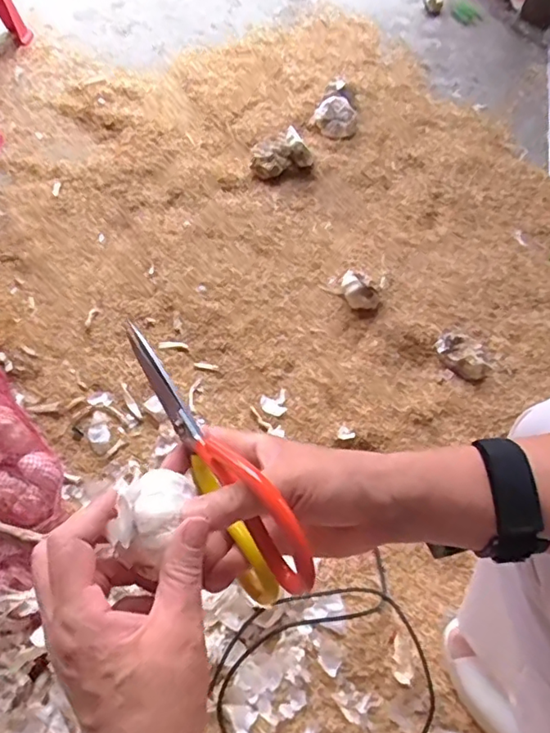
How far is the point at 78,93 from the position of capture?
111.5 cm

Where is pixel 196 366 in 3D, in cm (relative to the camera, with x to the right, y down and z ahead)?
(-12.0, 0.1, 84.3)

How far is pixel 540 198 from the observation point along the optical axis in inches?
41.59

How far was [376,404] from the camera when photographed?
0.807m

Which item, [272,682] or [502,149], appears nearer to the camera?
[272,682]

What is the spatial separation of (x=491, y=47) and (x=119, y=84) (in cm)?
81.6

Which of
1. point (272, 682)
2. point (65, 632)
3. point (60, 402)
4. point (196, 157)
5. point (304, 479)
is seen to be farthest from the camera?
point (196, 157)

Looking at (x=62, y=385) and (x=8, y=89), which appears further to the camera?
(x=8, y=89)

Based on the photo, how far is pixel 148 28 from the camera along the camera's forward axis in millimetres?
1230

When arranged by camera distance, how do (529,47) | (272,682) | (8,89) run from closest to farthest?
(272,682) → (8,89) → (529,47)

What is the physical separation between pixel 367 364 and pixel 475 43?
87.2cm

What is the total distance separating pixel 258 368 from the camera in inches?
33.05

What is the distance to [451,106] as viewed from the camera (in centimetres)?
116.4

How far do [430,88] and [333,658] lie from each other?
1.100 m

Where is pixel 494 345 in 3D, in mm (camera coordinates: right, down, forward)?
(344, -33, 868)

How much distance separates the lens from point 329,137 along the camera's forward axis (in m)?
1.061

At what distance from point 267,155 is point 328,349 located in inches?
15.26

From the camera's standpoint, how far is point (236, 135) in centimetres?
105.7

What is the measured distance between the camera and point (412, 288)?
91.8 cm

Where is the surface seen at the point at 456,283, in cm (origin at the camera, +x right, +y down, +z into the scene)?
(30.2, -13.8, 92.5)

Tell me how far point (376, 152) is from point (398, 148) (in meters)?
0.048

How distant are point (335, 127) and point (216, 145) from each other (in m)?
0.228

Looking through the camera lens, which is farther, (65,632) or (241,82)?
(241,82)
